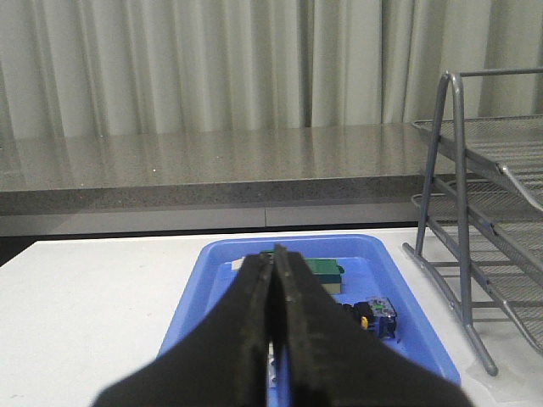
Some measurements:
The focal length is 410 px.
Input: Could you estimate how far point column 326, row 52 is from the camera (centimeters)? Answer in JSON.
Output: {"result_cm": 118.9}
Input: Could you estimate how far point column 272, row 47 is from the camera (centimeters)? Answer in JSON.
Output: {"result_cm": 120.5}
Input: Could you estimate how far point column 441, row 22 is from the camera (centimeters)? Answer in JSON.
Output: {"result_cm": 117.1}
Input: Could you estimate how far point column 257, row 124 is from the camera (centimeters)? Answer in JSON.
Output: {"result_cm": 124.0}
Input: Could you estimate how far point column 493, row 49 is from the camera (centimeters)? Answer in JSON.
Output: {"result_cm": 118.6}
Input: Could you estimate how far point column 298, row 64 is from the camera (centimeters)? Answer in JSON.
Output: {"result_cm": 118.8}
